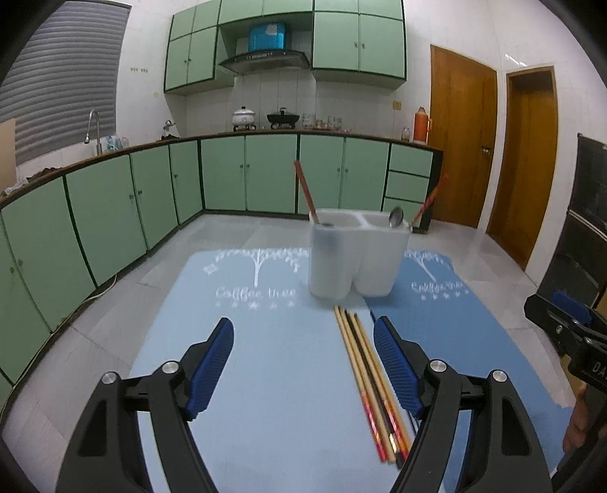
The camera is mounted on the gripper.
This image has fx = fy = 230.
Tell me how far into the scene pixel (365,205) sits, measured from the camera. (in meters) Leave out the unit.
1.87
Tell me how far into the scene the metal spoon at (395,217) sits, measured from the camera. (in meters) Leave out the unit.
0.35
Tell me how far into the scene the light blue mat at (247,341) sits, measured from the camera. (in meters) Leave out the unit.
0.28
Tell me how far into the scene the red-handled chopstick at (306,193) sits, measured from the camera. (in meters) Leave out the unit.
0.27
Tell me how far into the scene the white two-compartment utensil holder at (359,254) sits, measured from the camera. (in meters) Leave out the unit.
0.33
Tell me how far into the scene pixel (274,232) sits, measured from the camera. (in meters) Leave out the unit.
1.79
